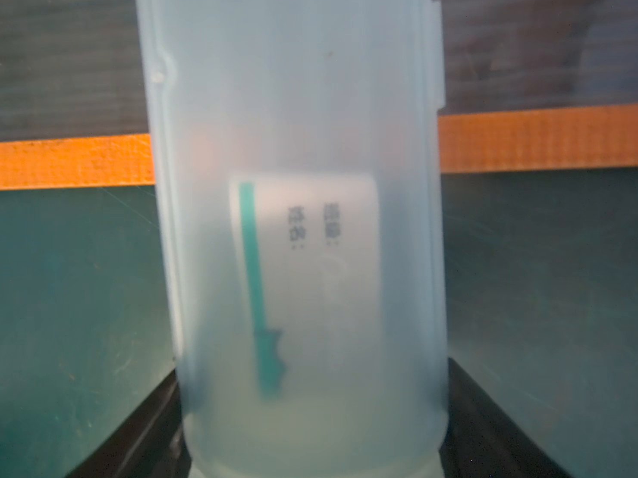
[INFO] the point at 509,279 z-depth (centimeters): 13.5
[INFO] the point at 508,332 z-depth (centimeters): 13.5
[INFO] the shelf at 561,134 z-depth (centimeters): 11.2
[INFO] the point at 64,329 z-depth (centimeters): 14.3
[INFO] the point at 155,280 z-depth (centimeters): 14.0
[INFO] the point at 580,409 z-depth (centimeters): 13.5
